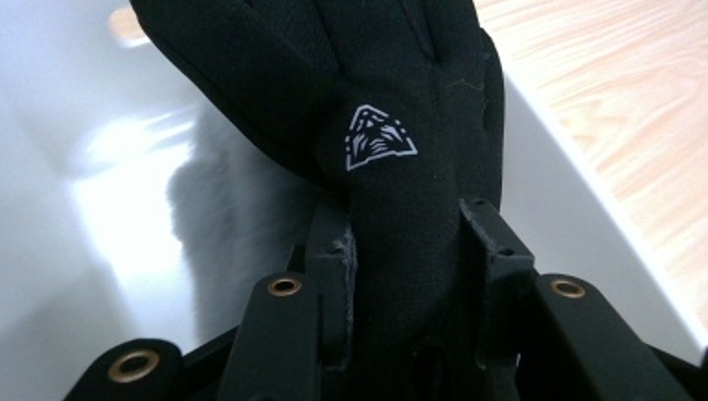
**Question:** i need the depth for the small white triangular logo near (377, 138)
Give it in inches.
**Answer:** 3.6 in

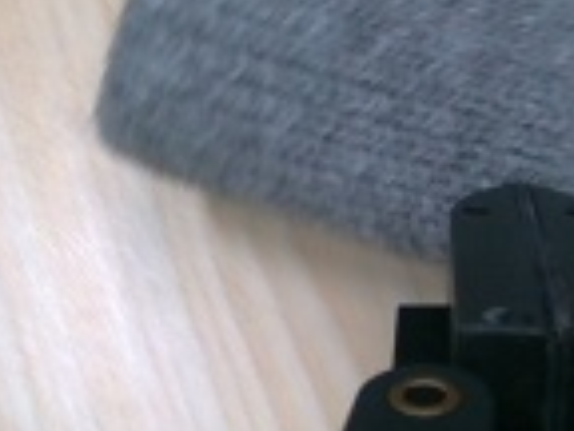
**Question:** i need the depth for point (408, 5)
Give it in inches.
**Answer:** 4.8 in

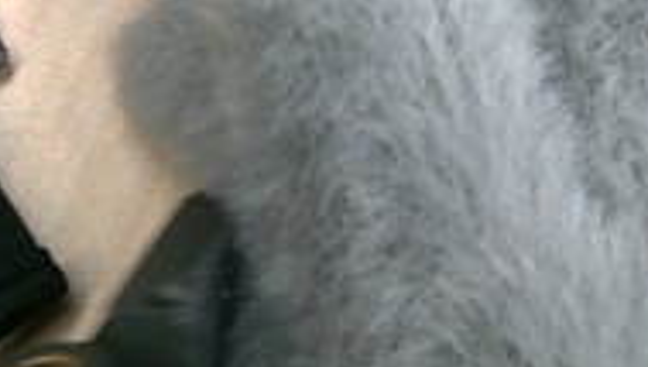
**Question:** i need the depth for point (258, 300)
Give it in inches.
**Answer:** 3.4 in

